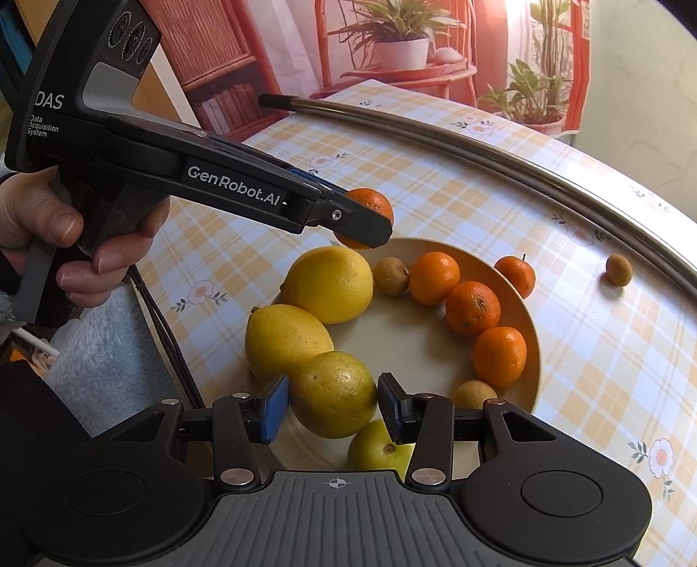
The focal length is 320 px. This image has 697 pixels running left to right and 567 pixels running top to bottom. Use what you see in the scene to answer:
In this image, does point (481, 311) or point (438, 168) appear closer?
point (481, 311)

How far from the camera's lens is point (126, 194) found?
0.121 m

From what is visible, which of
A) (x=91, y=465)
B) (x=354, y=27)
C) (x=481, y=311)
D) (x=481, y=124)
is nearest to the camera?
(x=91, y=465)

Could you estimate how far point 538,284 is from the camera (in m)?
0.235

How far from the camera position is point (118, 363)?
304 millimetres

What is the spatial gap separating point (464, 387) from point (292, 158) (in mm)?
380

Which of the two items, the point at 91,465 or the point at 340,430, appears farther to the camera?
the point at 340,430

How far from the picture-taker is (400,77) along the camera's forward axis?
0.660 metres

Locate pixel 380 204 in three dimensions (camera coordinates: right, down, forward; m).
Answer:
(0.026, -0.057, 0.177)

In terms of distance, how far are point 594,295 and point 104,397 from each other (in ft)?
1.577

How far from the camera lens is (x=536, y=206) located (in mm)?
281

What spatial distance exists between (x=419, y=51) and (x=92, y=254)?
2.730ft

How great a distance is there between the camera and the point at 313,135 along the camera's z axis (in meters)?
0.453

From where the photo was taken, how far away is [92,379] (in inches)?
10.93

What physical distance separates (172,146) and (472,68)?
924 millimetres

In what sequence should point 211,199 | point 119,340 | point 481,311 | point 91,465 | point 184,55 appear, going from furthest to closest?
point 184,55 → point 119,340 → point 481,311 → point 211,199 → point 91,465

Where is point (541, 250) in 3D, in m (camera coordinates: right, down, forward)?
(0.190, -0.050, 0.251)

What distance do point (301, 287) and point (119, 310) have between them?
10.87 inches

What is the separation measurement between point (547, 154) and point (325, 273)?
14.08 inches

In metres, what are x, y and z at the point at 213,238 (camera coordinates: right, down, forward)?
(-0.143, -0.079, 0.361)

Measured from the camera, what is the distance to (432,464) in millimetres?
60

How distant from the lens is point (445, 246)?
0.789 ft

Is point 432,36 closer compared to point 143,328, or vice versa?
point 143,328
